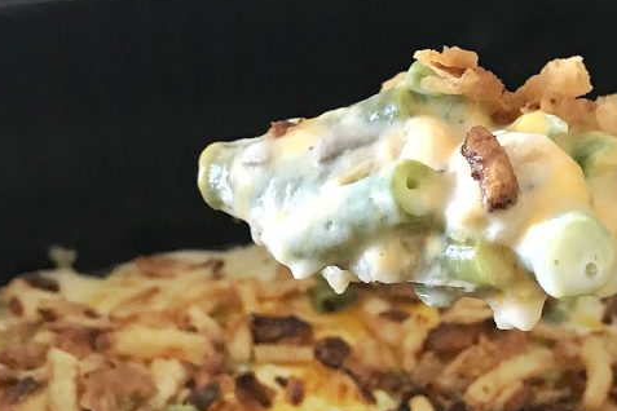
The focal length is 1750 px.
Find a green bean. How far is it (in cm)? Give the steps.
Position in the image: (365, 210)
Edges: (287, 251), (439, 175)
Size in pixels = √((439 − 287)² + (251 − 175)²) = 170 px
Real size ≈ 2.4 cm
Distance = focal length × real size / size in pixels = 1750 × 2.4 / 170 = 24.7 cm
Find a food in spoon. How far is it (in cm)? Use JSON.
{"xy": [471, 191], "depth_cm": 23.8}
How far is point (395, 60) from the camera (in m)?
0.318
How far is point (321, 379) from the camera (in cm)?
30.5
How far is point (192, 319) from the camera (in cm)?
31.2
